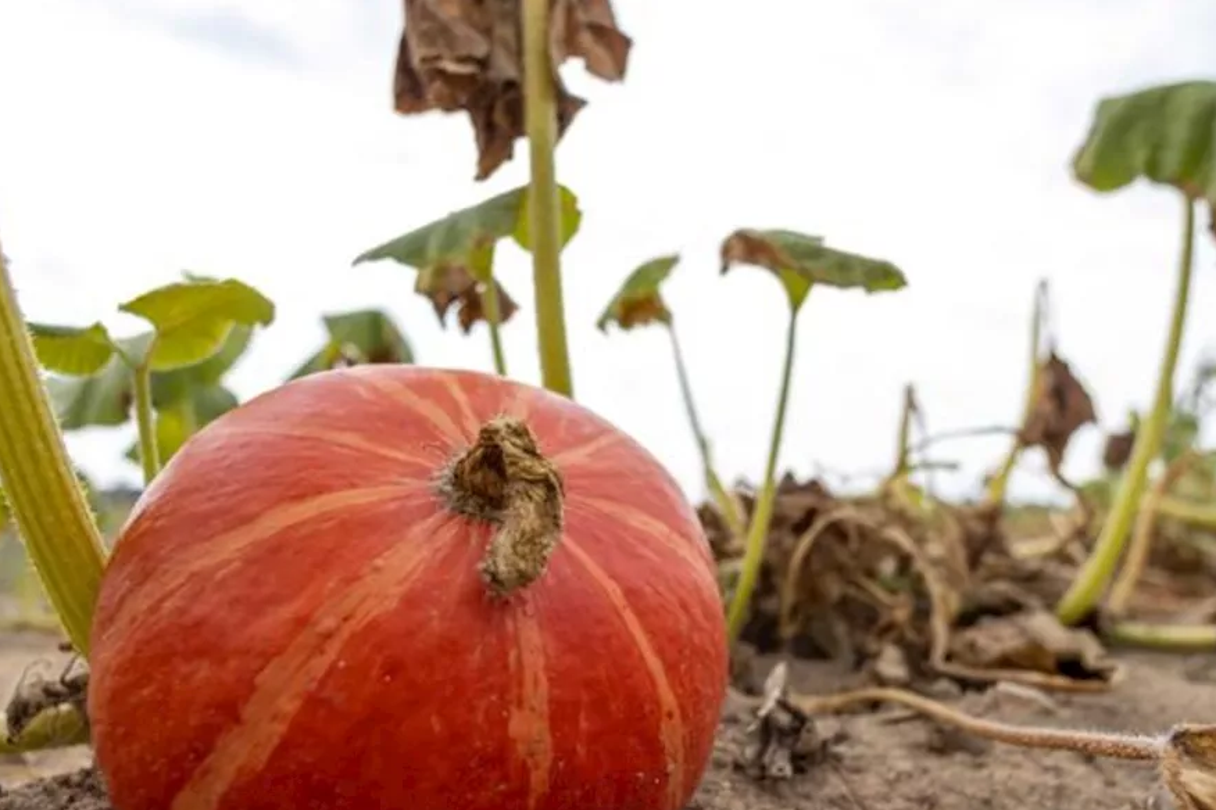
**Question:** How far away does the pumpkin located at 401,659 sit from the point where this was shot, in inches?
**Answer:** 19.4 in.

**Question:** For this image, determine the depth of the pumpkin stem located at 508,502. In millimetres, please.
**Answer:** 507 mm.

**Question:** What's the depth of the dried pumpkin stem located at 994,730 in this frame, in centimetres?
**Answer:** 62.5 cm.

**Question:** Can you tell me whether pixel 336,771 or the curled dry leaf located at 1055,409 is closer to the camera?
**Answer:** Pixel 336,771.

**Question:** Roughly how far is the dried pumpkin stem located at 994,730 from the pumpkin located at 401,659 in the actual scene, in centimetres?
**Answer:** 25.0 cm.

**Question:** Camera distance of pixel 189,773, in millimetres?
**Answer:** 502 mm.

